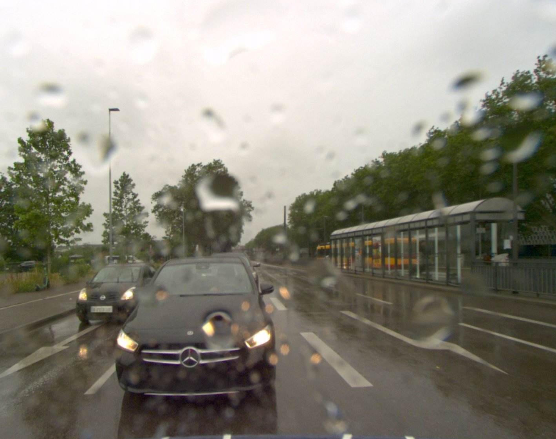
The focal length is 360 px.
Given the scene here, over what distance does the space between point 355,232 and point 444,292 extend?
10.9 m

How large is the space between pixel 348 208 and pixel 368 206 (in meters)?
6.75

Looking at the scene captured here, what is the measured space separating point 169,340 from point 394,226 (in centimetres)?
1668

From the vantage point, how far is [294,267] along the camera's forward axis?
40947 millimetres

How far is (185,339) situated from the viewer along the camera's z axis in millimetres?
3373

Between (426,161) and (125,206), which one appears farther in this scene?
(426,161)

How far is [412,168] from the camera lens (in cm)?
4684

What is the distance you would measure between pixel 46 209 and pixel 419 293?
58.2 feet

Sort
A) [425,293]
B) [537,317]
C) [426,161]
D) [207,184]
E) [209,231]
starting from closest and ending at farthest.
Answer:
[537,317] < [425,293] < [426,161] < [207,184] < [209,231]

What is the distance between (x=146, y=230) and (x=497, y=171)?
3382cm

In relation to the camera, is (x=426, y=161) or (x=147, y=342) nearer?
(x=147, y=342)

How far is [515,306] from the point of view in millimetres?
10384

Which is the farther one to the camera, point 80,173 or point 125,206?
point 125,206

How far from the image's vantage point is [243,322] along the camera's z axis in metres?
4.03

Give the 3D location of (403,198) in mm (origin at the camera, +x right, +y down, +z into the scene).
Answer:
(17352, -2691, 55006)

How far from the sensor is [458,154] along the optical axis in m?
36.3

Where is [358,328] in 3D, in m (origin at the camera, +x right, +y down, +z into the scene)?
(1.68, 2.37, 7.81)

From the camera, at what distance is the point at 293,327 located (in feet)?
26.3

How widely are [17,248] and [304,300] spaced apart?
6064cm

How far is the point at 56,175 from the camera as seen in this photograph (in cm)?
1761

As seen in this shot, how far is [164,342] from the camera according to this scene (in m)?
3.40

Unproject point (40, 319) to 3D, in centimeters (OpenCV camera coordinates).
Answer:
(-642, 265, 857)

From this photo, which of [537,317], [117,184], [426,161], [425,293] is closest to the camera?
[537,317]
